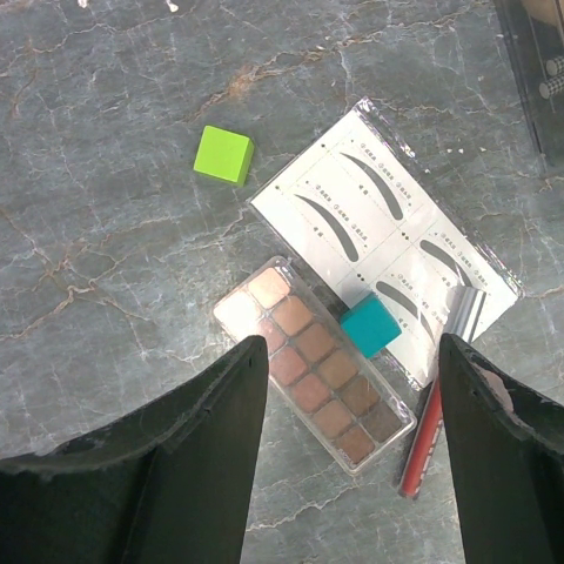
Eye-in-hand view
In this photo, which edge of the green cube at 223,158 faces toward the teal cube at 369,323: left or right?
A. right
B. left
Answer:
A
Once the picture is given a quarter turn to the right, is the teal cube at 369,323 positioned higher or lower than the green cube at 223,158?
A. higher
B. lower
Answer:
B
